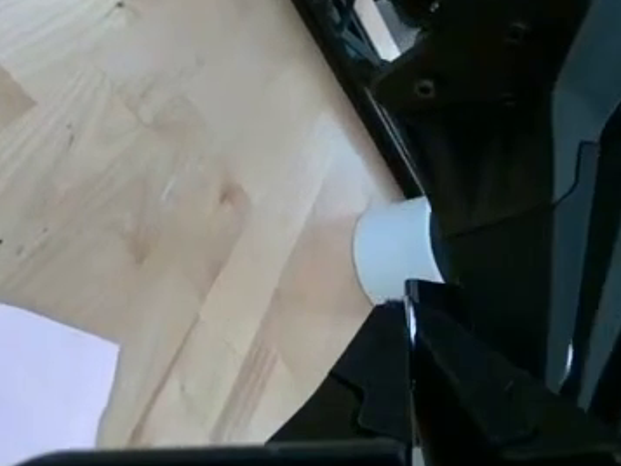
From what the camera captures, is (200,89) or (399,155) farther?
(399,155)

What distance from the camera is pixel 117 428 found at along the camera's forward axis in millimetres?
280

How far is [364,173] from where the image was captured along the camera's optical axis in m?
0.550

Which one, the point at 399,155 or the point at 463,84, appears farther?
the point at 399,155

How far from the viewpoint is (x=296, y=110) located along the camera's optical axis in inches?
18.63

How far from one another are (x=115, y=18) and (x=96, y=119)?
0.069 metres

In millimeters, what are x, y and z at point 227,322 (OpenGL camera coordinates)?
(-51, -56, -356)

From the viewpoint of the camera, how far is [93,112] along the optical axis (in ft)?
1.009

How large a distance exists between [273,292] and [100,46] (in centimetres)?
19.0

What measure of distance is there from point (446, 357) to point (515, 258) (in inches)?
1.48

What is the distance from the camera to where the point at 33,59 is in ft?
0.938

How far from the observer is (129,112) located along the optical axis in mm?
328

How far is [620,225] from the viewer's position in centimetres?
11.3

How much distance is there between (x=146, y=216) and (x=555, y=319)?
0.855 ft

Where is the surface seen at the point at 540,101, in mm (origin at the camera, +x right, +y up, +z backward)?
(46, 26, -109)

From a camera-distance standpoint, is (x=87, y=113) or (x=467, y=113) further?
(x=87, y=113)

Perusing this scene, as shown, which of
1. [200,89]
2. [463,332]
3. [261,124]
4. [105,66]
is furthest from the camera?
[261,124]

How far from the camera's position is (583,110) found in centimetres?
10.9

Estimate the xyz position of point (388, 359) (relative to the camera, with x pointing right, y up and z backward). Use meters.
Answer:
(0.011, -0.018, -0.080)

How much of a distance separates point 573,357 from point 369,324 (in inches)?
1.73

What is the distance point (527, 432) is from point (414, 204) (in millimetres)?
442

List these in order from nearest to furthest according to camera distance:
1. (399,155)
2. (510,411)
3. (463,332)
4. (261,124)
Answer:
(510,411) < (463,332) < (261,124) < (399,155)

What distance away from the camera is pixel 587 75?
4.22 inches
